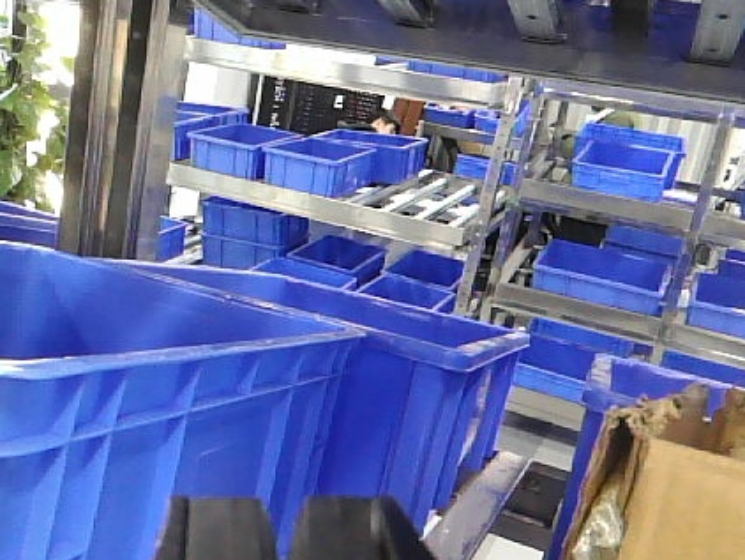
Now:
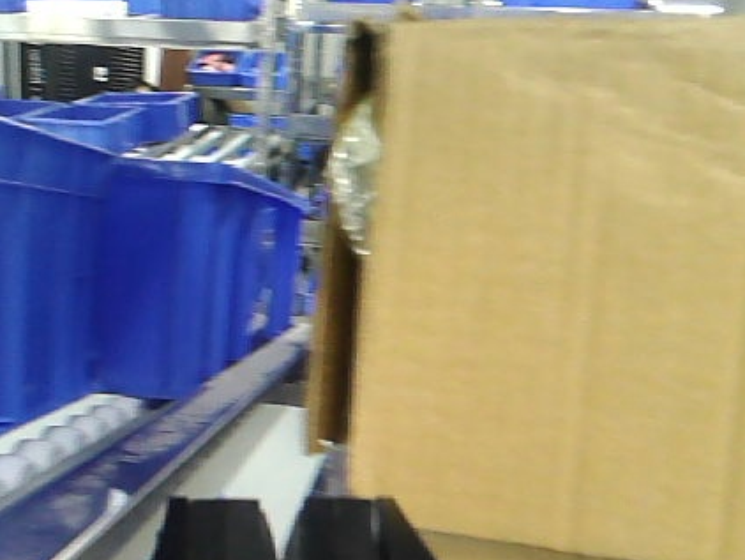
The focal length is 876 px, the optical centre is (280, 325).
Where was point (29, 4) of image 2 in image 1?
[287, 43]
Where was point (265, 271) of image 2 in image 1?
[478, 416]
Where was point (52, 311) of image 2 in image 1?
[290, 477]
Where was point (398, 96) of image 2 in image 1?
[646, 505]
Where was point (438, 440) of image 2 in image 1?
out of view
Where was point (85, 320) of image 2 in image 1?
[313, 476]
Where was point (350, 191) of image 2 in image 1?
out of view
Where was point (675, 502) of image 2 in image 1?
out of view
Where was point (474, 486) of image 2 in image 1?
out of view
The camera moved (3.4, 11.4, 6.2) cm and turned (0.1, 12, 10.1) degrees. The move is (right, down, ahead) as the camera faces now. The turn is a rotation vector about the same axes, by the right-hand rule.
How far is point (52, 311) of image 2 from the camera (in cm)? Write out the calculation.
In image 1: (290, 477)
Lens distortion: small
With the camera's turn undone = (290, 477) rotated by (-0.1, -12, -10.1) degrees = (133, 493)
Shift in y = 493 - 311 = 182 px
Pixels from centre = 493 - 325 = 168 px
Depth = (focal length × move down - pixels from centre × move ahead) / shift = (876 × 11.4 - 168 × 6.2) / 182 = (9986.4 - 1041.6) / 182 = 8944.8 / 182 = 49.1 cm
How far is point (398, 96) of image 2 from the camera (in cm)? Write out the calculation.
In image 1: (646, 505)
Lens distortion: small
With the camera's turn undone = (646, 505) rotated by (-0.1, -12, -10.1) degrees = (470, 448)
Shift in y = 448 - 96 = 352 px
Pixels from centre = 448 - 325 = 123 px
Depth = (focal length × move down - pixels from centre × move ahead) / shift = (876 × 11.4 - 123 × 6.2) / 352 = (9986.4 - 762.6) / 352 = 9223.8 / 352 = 26.2 cm
